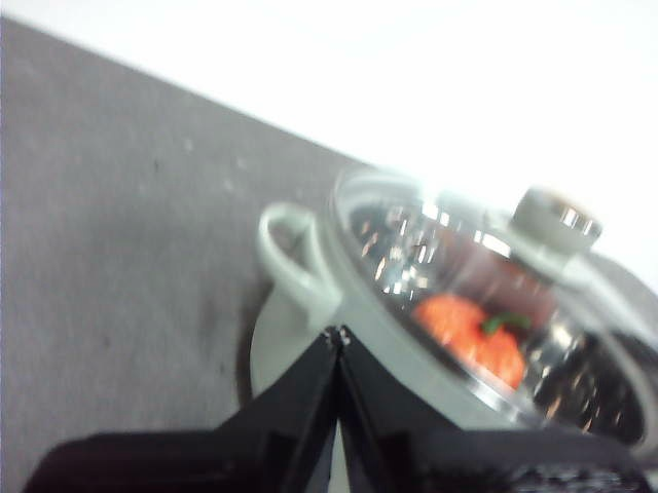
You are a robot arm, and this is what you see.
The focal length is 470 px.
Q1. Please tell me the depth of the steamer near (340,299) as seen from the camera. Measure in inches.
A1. The camera sees the steamer near (340,299) at a depth of 8.7 in.

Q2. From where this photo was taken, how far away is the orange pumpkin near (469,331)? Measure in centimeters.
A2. The orange pumpkin near (469,331) sits 30.9 cm from the camera.

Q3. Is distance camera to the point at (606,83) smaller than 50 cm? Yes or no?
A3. no

